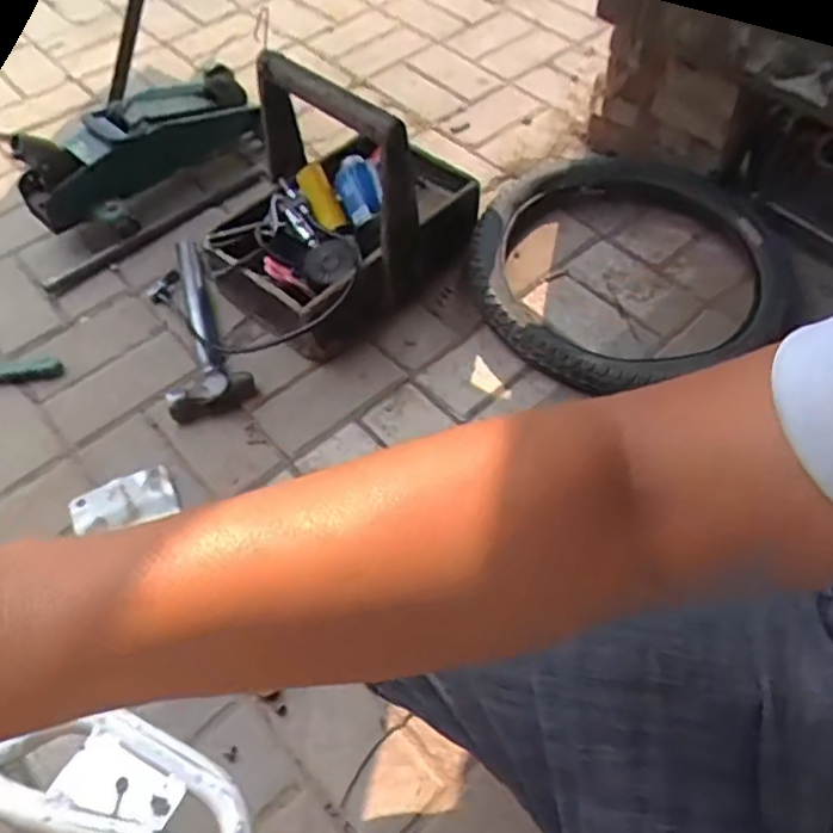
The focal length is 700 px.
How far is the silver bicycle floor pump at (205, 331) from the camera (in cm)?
97.3
